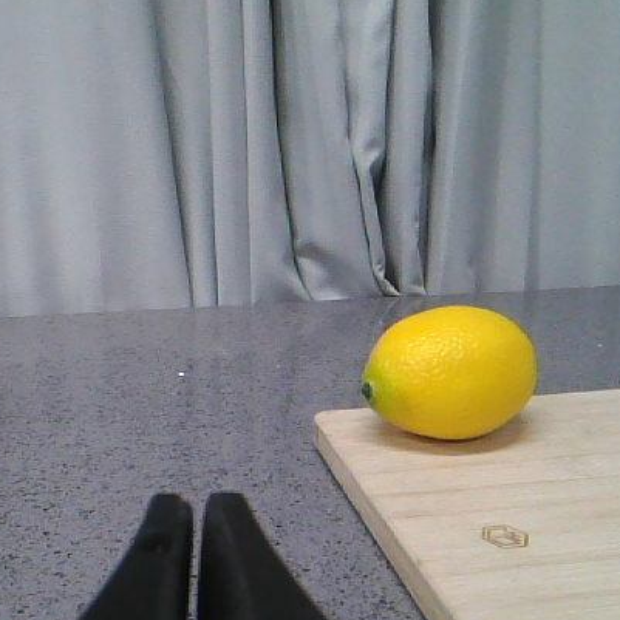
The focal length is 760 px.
What's the lemon at 449,373's width (m)?
Answer: 0.08 m
From where this photo was taken, how far away is the lemon at 449,373 (m)?
Answer: 0.35 m
